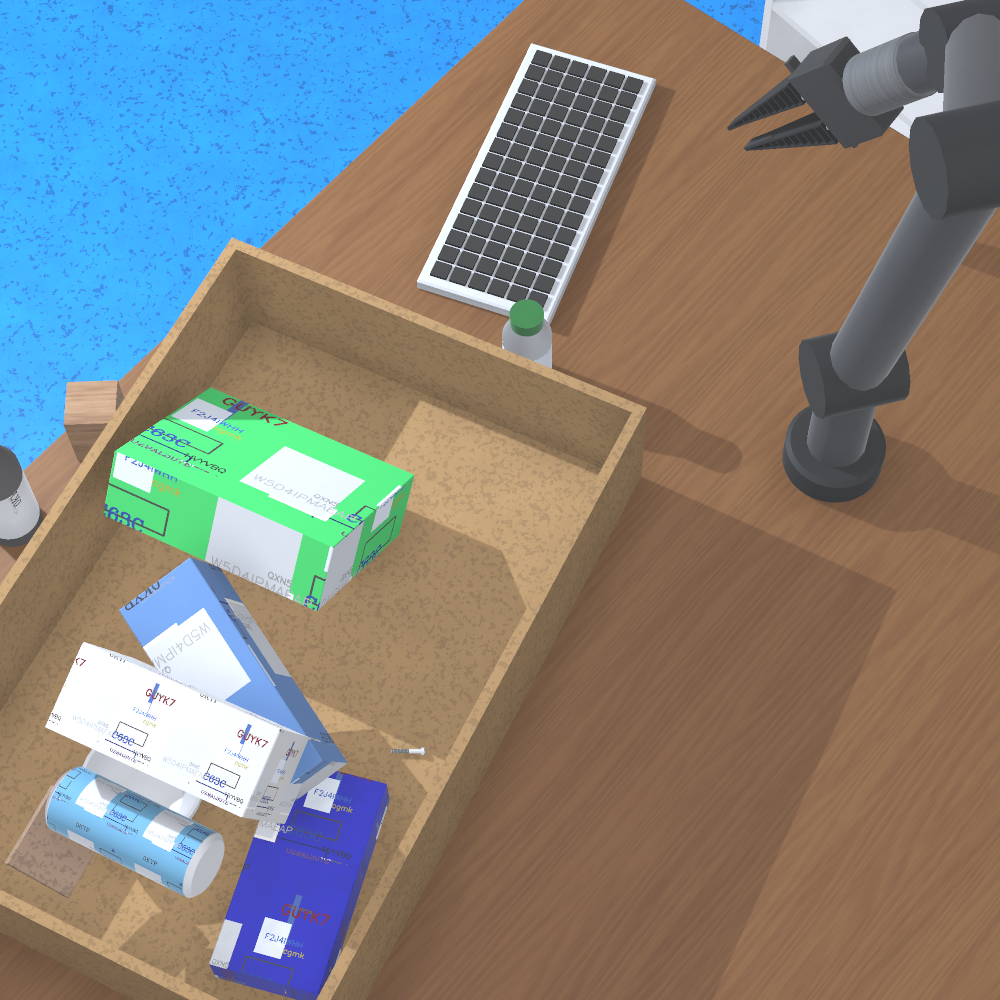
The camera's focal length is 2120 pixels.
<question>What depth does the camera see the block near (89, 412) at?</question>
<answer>1.85 m</answer>
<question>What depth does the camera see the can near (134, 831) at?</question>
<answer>1.59 m</answer>
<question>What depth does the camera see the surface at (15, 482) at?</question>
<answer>1.79 m</answer>
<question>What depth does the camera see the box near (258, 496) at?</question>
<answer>1.73 m</answer>
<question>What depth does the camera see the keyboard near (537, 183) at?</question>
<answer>2.02 m</answer>
